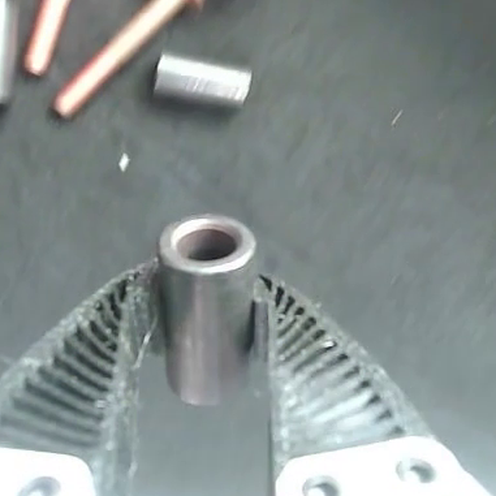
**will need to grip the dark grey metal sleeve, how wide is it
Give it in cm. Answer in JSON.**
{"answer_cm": 1.9}

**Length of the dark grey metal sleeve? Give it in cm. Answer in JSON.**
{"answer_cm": 4.1}

